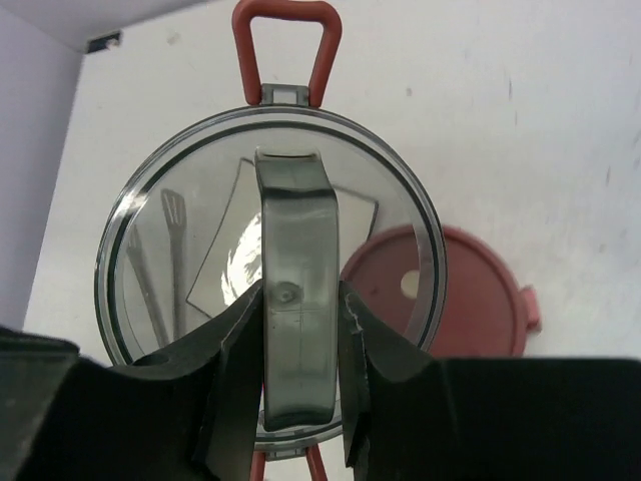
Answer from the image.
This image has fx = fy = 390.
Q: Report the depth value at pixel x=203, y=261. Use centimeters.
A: approx. 16.2 cm
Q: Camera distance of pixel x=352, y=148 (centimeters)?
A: approx. 15.5 cm
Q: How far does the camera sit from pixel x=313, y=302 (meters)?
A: approx. 0.124 m
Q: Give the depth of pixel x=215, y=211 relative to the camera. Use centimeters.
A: approx. 15.8 cm
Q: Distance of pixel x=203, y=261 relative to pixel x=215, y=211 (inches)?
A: approx. 0.8 in
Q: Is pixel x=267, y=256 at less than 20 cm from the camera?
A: yes
